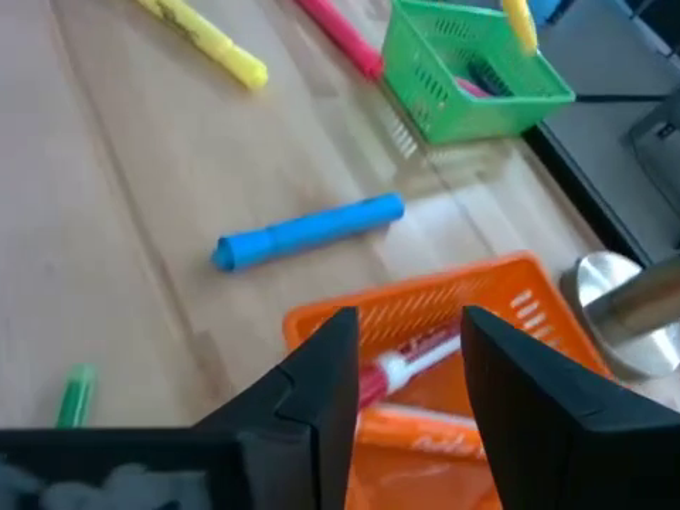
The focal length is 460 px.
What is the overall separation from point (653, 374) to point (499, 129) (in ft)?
0.735

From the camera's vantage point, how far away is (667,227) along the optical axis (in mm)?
2249

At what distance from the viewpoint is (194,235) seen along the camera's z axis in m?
0.240

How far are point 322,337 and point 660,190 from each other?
3.028 metres

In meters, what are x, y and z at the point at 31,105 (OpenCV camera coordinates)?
(-0.155, -0.076, 0.243)

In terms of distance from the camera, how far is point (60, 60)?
265 mm

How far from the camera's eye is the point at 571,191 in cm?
40.0

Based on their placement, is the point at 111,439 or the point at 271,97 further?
the point at 271,97

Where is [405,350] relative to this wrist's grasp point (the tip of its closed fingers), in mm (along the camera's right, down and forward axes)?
(12, 27, 106)

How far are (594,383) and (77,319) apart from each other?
0.197 meters

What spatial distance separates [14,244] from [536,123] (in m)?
0.400

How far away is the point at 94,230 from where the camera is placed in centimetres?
22.1

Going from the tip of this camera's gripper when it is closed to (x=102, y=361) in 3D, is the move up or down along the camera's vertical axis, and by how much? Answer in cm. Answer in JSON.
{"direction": "down", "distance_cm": 2.6}

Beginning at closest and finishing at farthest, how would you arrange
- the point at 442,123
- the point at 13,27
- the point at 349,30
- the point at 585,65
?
the point at 13,27 → the point at 442,123 → the point at 349,30 → the point at 585,65

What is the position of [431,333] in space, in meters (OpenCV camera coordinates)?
(0.047, 0.040, 0.233)

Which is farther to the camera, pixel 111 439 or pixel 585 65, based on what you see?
pixel 585 65

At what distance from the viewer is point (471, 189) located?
352 millimetres

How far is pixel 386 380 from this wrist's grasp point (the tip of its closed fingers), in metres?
0.100

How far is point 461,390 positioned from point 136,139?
0.222 m

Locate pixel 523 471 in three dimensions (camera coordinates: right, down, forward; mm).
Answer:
(30, 35, 73)

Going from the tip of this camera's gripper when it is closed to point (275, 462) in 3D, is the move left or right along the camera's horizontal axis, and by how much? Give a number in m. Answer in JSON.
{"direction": "left", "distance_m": 0.025}

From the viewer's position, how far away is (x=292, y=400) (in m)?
0.064

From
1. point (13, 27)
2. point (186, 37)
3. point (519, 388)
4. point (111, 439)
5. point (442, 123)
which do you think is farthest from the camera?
point (442, 123)

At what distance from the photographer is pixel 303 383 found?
0.070 m

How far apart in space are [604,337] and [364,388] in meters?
0.198

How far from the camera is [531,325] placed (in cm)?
24.5
